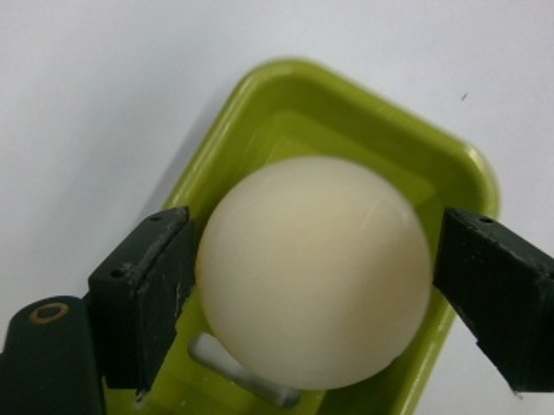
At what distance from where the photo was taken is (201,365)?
5.15 inches

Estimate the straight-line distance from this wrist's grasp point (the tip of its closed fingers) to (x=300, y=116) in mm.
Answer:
51

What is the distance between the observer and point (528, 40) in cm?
16.7

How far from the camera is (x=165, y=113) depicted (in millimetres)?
154

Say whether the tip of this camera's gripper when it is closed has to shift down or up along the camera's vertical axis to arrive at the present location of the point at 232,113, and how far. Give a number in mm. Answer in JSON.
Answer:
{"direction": "up", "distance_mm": 37}

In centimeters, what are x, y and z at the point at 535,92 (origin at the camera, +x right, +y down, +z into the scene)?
(11.4, -5.1, 16.3)

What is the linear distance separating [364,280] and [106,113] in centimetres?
12.2

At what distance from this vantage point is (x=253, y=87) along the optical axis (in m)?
0.121

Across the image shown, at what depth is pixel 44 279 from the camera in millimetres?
142

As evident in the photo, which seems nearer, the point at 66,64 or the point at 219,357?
the point at 219,357

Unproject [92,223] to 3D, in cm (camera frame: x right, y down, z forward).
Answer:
(-7.1, 0.6, 14.6)

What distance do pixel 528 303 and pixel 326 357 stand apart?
4.7 centimetres

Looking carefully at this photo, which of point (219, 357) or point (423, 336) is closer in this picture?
point (423, 336)

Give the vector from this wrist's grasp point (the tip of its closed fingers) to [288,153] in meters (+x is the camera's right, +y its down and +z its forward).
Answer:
(-0.007, -0.029, 0.032)

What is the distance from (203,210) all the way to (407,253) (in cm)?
6.9

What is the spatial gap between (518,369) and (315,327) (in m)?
0.043

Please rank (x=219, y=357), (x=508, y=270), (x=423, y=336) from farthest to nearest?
(x=219, y=357) > (x=423, y=336) > (x=508, y=270)

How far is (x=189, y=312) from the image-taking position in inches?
5.21

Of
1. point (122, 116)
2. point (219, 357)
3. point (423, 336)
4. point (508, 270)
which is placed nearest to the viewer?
point (508, 270)

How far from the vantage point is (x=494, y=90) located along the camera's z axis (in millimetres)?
162

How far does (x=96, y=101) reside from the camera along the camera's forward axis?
0.502 ft

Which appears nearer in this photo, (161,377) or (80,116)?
(161,377)

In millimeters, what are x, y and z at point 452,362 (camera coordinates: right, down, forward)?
(67, 59, 142)

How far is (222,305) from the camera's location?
0.098m

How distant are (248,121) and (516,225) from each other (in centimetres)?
11.7

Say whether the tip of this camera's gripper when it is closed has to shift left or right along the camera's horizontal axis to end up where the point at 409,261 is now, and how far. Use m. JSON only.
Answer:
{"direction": "right", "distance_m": 0.018}

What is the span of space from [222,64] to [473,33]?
0.113 meters
